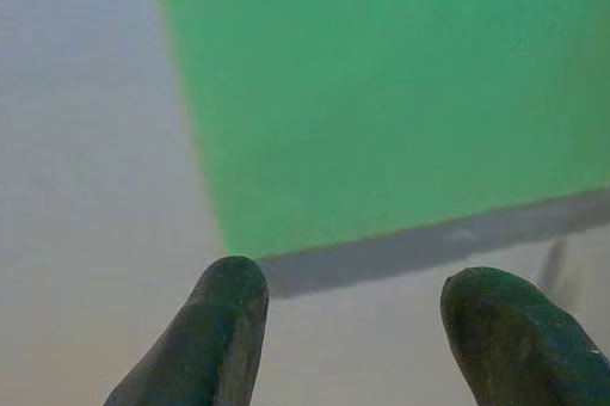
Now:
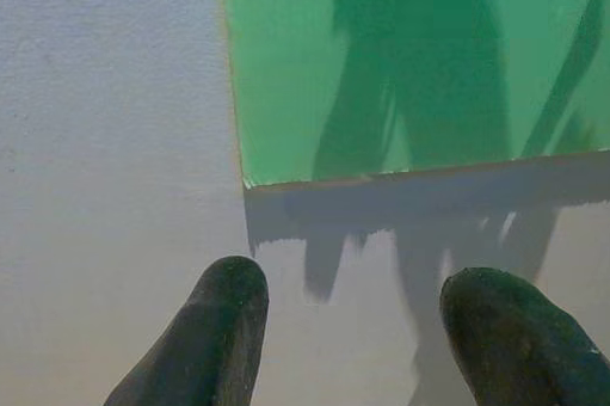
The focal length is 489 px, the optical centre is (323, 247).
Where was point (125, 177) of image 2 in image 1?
[129, 272]
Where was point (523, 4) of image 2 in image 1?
[465, 92]
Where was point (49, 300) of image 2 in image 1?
[70, 383]
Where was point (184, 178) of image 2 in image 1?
[181, 268]
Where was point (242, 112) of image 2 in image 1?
[226, 210]
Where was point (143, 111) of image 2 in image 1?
[140, 217]
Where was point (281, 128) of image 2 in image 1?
[261, 219]
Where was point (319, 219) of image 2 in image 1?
[308, 288]
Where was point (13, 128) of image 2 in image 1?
[29, 243]
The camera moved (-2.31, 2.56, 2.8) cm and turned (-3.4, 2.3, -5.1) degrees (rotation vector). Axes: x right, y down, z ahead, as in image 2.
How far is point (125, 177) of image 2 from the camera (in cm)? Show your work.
Match in image 1: (129, 272)
Lens distortion: small
Corrected for the turn = (129, 272) rotated by (3.4, -2.3, 5.1) degrees = (106, 225)
Shift in y = 225 - 177 = 48 px
Pixels from centre = 225 - 247 = -22 px
Depth = (focal length · move down - pixels from centre · move ahead) / shift = (489 · 2.56 - (-22) · 2.8) / 48 = (1251.84 - (-61.6)) / 48 = 1313.44 / 48 = 27.4 cm
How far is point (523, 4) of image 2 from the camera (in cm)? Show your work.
Match in image 1: (465, 92)
Lens distortion: small
Corrected for the turn = (465, 92) rotated by (3.4, -2.3, 5.1) degrees = (461, 74)
Shift in y = 74 - 4 = 70 px
Pixels from centre = 74 - 247 = -173 px
Depth = (focal length · move down - pixels from centre · move ahead) / shift = (489 · 2.56 - (-173) · 2.8) / 70 = (1251.84 - (-484.4)) / 70 = 1736.24 / 70 = 24.8 cm
